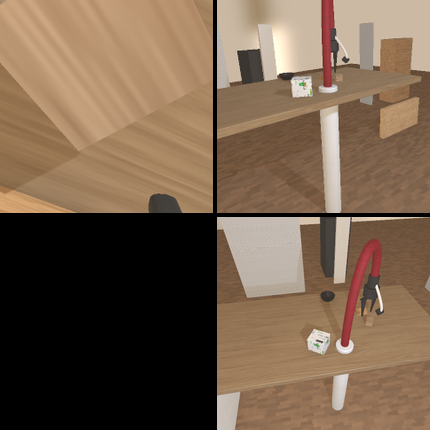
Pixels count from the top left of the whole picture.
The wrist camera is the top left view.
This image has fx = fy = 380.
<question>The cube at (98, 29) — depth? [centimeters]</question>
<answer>7.4</answer>
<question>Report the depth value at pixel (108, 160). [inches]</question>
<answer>5.5</answer>
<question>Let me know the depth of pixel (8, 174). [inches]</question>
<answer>5.6</answer>
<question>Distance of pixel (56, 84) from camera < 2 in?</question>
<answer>no</answer>
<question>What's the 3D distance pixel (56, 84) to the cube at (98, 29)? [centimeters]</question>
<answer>1.4</answer>
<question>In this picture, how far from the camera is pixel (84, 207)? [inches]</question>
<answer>6.1</answer>
